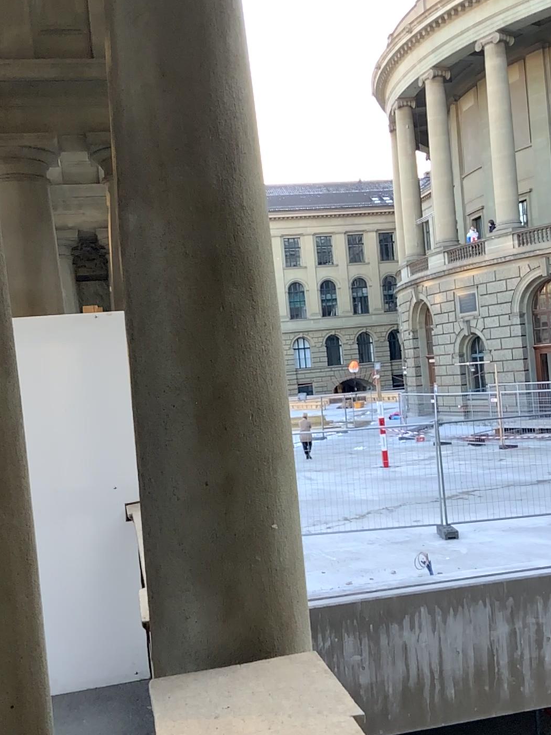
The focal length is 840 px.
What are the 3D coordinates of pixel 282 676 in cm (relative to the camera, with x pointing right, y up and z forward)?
(2, -67, 181)

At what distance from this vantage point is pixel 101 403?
483 cm

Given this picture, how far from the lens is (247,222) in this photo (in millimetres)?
2107

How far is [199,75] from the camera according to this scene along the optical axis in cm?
204

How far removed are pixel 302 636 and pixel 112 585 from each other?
2.91m

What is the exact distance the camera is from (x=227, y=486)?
6.65 feet

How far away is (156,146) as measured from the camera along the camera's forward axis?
2045 millimetres

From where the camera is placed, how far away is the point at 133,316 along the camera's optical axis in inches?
83.7

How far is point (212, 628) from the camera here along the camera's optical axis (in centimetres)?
201

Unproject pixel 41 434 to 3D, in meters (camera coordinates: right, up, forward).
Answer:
(-1.32, -0.38, 4.78)

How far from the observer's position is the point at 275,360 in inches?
82.8

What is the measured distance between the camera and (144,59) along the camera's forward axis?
6.76ft

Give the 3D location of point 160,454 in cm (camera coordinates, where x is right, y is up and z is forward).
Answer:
(-28, -21, 205)
